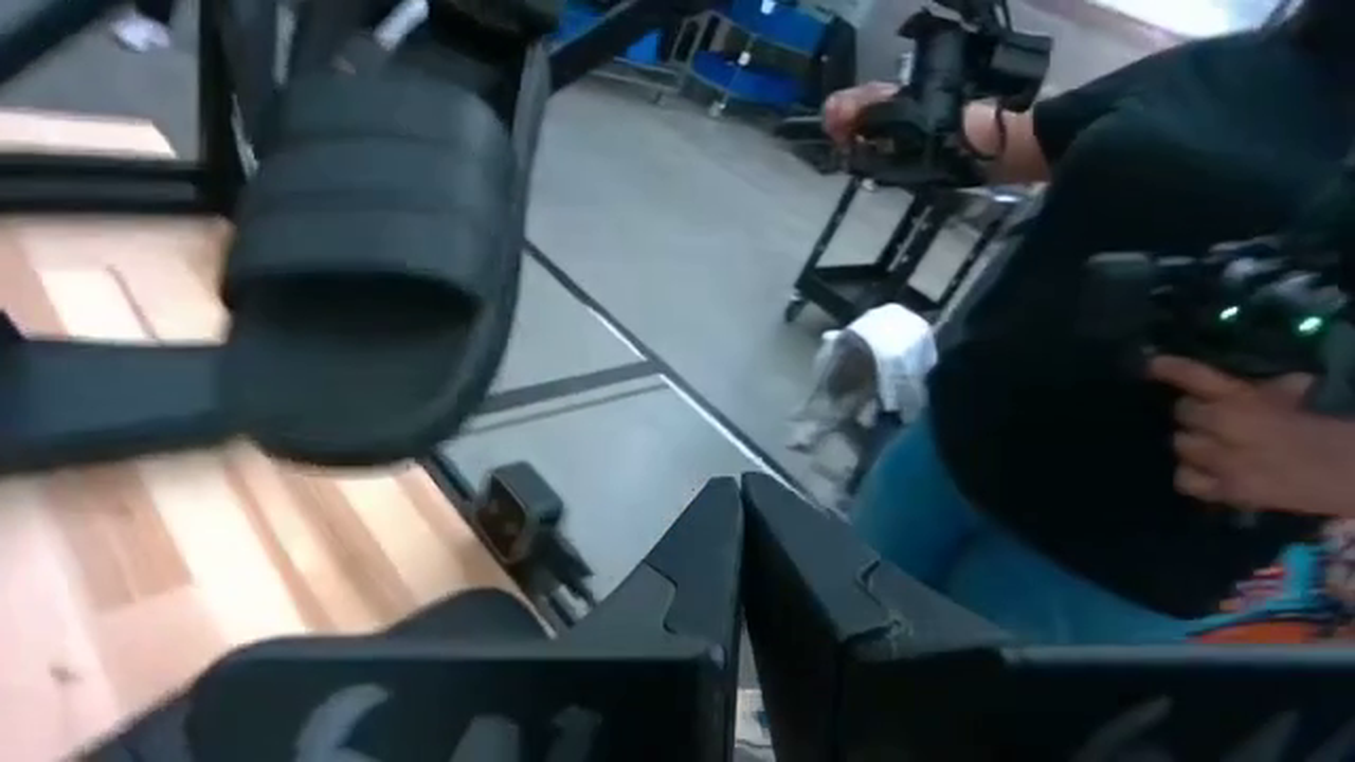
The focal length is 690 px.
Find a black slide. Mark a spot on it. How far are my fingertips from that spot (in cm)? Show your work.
Where the fingertips would meet: pixel (745, 507), depth ≈ 11.0 cm
Black slide: pixel (369, 282), depth ≈ 23.4 cm
Forward = object depth − fingertip depth = 23.4 − 11.0 = 12.4 cm
Right of the fingertips ≈ -11.7 cm
Down from the fingertips ≈ -5.5 cm
Total distance = √(forward² + right² + down²) = √(12.4² + (-11.7)² + (-5.5)²) = 17.9 cm
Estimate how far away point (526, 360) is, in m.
2.174
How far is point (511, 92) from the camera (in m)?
0.280
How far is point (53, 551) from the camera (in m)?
0.331
